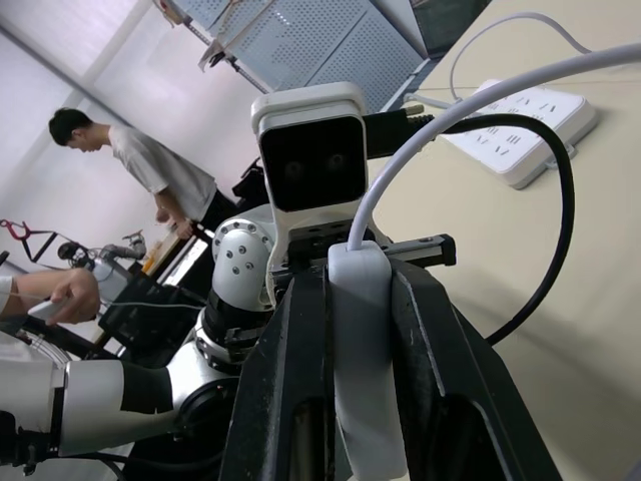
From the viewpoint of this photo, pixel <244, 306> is 289mm away.
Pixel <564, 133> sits 332mm from the camera.
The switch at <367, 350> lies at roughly 86mm from the camera.
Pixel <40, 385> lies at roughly 273mm from the camera.
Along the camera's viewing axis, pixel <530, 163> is 343mm out.
